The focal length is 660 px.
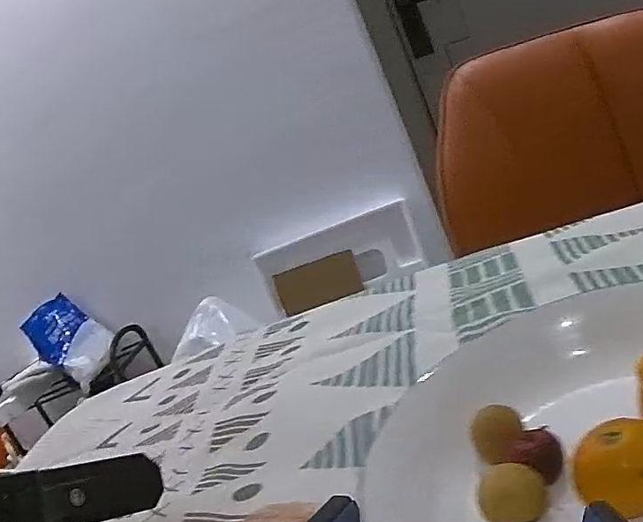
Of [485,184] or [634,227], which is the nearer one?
[634,227]

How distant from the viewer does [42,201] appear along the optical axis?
79.33 inches

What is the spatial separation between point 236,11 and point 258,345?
137.0 cm

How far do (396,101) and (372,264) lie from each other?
0.45 meters

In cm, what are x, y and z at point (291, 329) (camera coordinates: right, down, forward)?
(-2.7, 6.0, 58.4)

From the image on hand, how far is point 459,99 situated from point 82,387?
157.4cm

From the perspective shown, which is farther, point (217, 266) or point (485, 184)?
point (217, 266)

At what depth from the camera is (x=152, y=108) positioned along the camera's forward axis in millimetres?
1846

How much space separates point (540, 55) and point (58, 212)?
5.501 feet

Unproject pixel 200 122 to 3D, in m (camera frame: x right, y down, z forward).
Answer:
(-0.350, -0.395, 1.832)

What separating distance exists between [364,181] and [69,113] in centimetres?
94.0

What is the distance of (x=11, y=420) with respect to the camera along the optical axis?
2.10 m

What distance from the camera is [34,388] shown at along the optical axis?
2.04 m

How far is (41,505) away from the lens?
162 mm

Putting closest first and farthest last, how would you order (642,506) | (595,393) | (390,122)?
(642,506)
(595,393)
(390,122)

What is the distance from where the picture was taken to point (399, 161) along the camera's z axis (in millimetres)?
1754

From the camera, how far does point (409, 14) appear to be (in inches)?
63.86

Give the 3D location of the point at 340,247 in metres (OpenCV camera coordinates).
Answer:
(0.052, -0.038, 1.836)

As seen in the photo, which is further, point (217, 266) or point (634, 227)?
point (217, 266)

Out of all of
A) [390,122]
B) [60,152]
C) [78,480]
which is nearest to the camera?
[78,480]

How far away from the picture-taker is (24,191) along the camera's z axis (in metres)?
2.02

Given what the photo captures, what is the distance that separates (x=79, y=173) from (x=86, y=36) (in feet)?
1.37

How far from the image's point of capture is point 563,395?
0.30 meters
